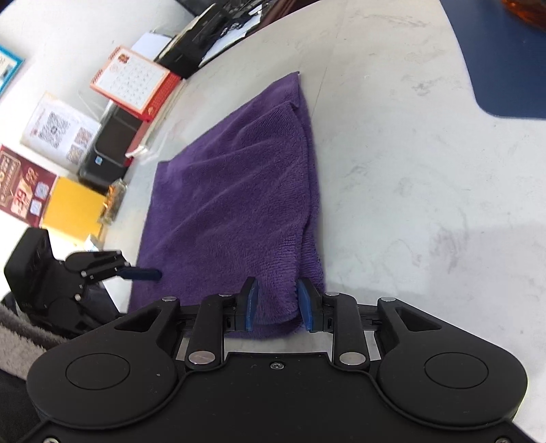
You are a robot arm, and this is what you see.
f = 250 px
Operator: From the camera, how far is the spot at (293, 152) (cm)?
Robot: 22.1 cm
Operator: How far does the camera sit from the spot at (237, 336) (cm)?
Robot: 18.6 cm
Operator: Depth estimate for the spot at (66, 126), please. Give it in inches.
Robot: 25.0 in
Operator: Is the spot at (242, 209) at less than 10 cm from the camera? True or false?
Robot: false
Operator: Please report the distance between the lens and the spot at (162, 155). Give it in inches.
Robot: 20.5 in
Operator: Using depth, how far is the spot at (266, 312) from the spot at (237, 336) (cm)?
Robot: 5.4 cm
